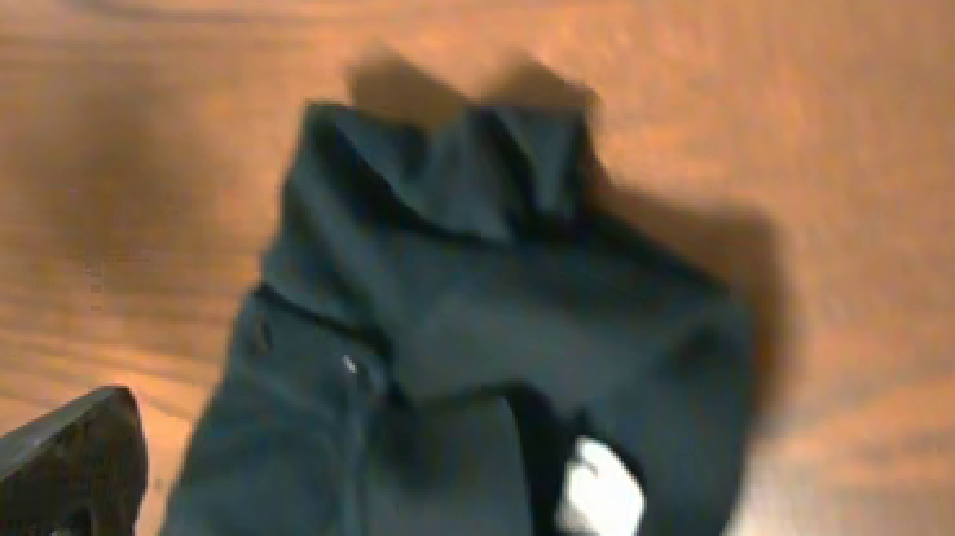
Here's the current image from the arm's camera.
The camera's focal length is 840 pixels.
Question: need to line the fingers up with the black garment seen at (474,327), which way, left or right?
Answer: left

Question: How far is the black garment seen at (474,327) in front of your fingers, counting only the direction they point in centimeters?
Answer: 17.1

